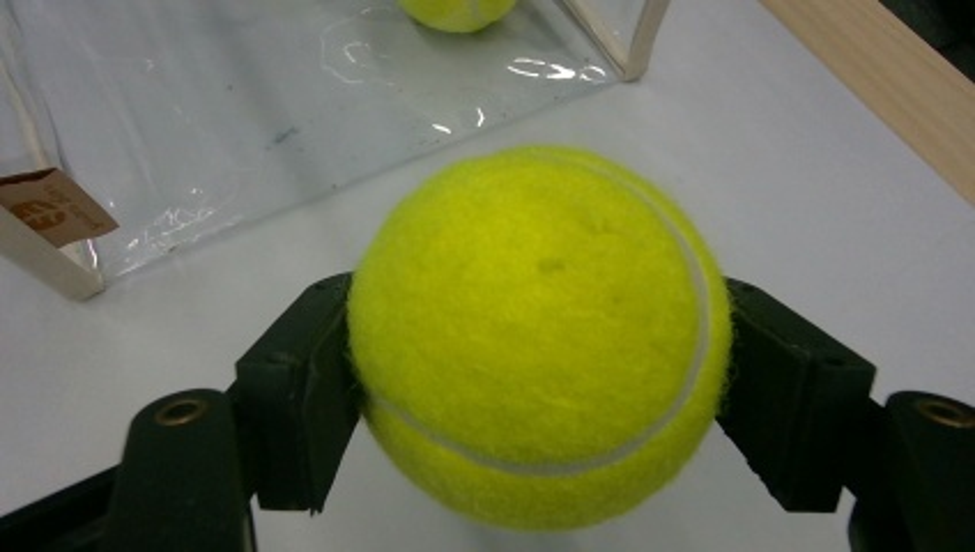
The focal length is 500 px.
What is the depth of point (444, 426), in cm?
7.1
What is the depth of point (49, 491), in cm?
15.3
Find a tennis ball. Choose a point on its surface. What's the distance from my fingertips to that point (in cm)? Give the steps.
Where the fingertips would meet: pixel (526, 304), depth: about 11.2 cm
Tennis ball: pixel (539, 327), depth: about 7.2 cm
Ahead = object depth - fingertip depth = 7.2 - 11.2 = -4.0 cm
Right of the fingertips: about -0.1 cm
Down from the fingertips: about 0.1 cm
Distance = sqrt(ahead^2 + right^2 + down^2) = sqrt((-4.0)^2 + (-0.1)^2 + 0.1^2) = 4.0 cm
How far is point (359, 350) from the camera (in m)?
0.081
